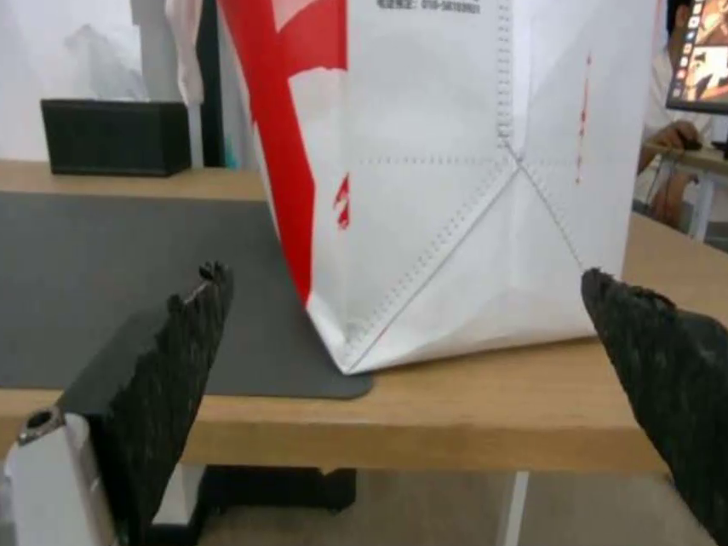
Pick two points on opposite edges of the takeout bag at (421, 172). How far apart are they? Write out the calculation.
Physical size ~ 23.1 cm
Edge pixels: (261, 172), (634, 172)
Size in the image = 634 - 261 = 373 px
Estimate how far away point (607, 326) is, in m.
0.111
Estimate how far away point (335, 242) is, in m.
0.227
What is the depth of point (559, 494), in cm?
128.8
